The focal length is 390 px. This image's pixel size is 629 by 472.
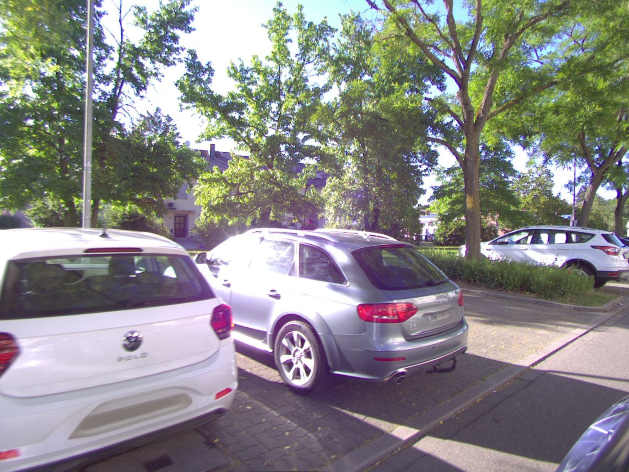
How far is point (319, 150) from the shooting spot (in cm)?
1759

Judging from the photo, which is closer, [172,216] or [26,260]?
[26,260]

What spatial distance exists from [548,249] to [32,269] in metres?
12.4

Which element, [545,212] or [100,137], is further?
[545,212]

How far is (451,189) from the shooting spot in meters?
34.3

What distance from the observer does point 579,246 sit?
11.0m

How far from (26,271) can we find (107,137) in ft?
49.4

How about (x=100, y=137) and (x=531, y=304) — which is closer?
(x=531, y=304)

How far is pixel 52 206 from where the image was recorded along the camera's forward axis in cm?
1920

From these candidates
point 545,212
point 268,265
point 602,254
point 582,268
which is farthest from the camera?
point 545,212

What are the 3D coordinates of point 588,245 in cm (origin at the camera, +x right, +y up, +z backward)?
(722, -24, -1085)

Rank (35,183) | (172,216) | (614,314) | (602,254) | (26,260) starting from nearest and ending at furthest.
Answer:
(26,260) < (614,314) < (602,254) < (35,183) < (172,216)

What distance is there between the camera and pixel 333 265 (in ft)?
12.1

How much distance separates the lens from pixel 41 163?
12.7 meters

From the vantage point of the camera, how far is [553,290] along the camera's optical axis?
901 cm

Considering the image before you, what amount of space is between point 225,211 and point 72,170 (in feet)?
30.8

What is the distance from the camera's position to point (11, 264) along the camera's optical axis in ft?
6.79

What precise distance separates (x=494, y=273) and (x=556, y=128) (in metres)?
11.0

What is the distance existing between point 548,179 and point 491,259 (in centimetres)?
5409

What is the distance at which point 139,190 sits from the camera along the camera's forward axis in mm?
18025

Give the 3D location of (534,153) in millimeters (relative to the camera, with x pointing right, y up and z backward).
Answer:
(15132, 5482, -27934)

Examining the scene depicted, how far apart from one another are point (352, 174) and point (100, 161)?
57.8 feet

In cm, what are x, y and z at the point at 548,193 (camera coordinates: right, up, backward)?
(2979, 528, -5194)
